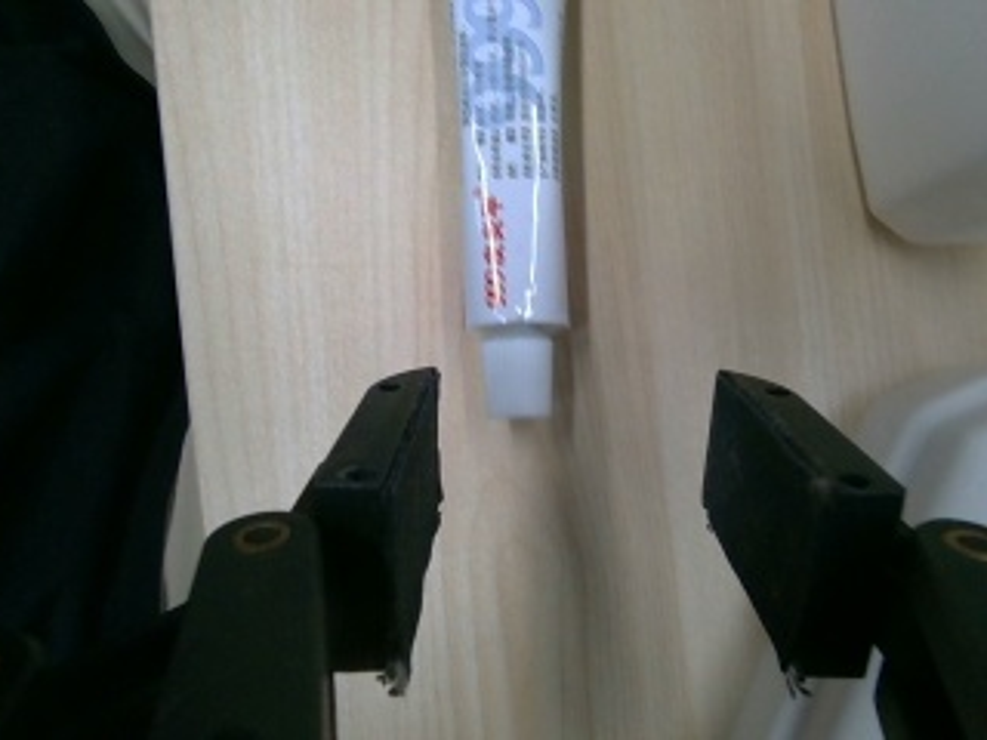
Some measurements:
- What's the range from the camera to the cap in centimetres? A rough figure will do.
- 13 cm
